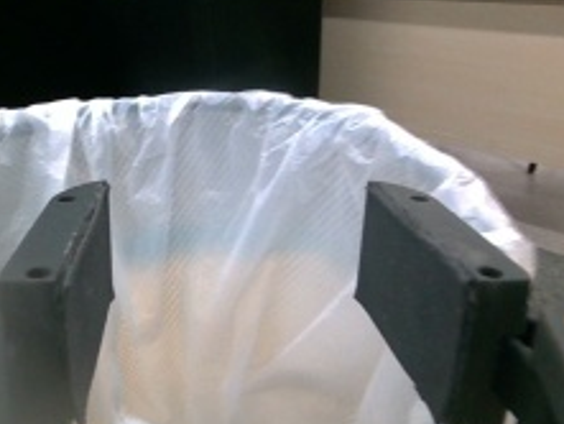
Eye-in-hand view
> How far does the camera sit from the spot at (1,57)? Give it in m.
1.32
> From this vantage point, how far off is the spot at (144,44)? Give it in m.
1.73
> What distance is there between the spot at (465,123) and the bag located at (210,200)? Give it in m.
1.62
